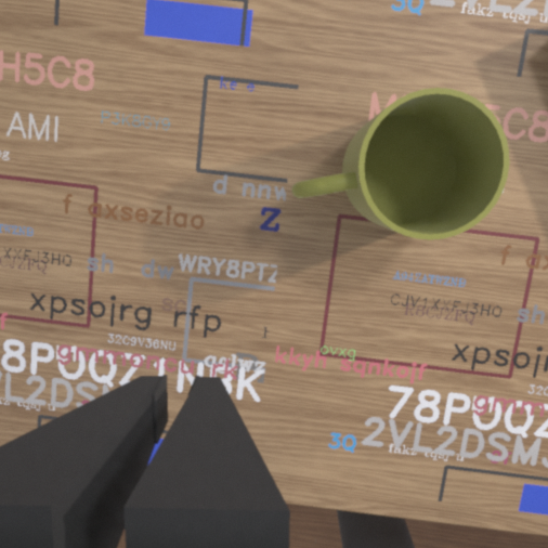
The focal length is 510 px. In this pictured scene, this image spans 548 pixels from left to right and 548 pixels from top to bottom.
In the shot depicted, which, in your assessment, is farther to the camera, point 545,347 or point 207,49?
point 545,347

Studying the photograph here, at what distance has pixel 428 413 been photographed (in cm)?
38.0

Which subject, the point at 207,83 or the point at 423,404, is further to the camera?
the point at 423,404

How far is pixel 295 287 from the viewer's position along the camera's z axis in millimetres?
366

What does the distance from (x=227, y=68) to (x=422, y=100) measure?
13.5 centimetres

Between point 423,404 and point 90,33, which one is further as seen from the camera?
point 423,404

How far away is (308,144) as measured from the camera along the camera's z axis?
1.144ft

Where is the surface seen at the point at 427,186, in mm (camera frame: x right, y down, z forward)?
(105, -60, 348)

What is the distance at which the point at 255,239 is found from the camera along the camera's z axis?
0.361 m

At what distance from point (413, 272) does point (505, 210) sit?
75 millimetres

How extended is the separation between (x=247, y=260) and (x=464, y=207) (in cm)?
14.9

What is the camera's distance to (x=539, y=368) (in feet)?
1.220

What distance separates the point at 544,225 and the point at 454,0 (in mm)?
163

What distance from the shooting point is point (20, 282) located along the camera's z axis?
370mm

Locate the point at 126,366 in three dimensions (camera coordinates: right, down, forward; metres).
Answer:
(-0.111, 0.069, 0.379)

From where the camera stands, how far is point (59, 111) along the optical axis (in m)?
0.349

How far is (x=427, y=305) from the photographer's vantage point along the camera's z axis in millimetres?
366

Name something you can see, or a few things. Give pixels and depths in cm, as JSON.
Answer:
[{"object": "mug", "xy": [422, 166], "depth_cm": 34.5}]
